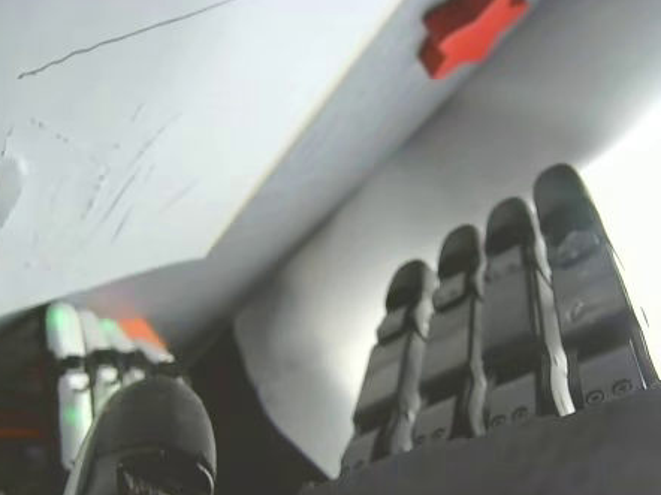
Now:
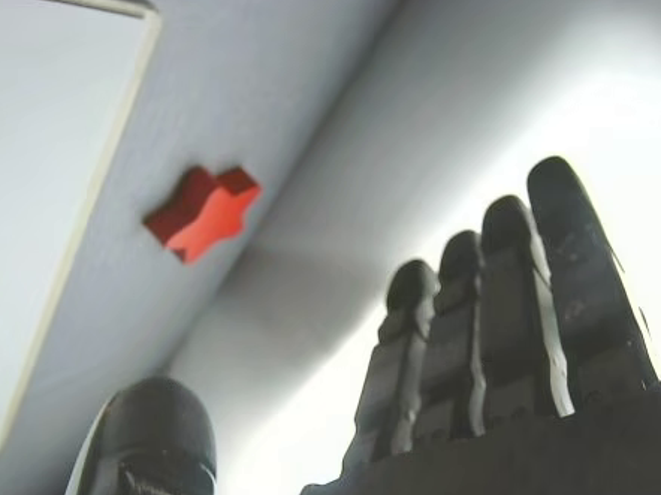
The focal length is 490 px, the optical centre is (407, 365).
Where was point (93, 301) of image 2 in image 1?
[348, 99]
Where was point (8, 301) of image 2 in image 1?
[320, 59]
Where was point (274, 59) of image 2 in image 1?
out of view
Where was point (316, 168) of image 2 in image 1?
[560, 7]
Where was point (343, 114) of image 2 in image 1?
out of view
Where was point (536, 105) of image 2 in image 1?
out of view
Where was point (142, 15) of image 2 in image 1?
out of view
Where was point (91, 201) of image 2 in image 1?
out of view
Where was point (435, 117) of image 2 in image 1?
out of view
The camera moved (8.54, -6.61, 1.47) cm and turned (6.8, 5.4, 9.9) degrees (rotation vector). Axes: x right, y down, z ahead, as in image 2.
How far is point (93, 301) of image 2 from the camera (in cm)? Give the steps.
In image 1: (348, 99)
Lens distortion: small
Without the rotation = (348, 99) rotated by (-6.8, -5.4, -9.9) degrees = (266, 183)
Shift in x = 266 - 93 = 173 px
Pixels from centre = 266 - 407 = -141 px
Depth = (focal length × move right - pixels from centre × move ahead) / shift = (490 × 8.54 - (-141) × 1.47) / 173 = (4184.6 - (-207.27)) / 173 = 4391.87 / 173 = 25.4 cm
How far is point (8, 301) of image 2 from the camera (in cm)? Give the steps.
In image 1: (320, 59)
Lens distortion: small
Without the rotation = (320, 59) rotated by (-6.8, -5.4, -9.9) degrees = (233, 150)
Shift in x = 233 - 8 = 225 px
Pixels from centre = 233 - 407 = -174 px
Depth = (focal length × move right - pixels from centre × move ahead) / shift = (490 × 8.54 - (-174) × 1.47) / 225 = (4184.6 - (-255.78)) / 225 = 4440.38 / 225 = 19.7 cm
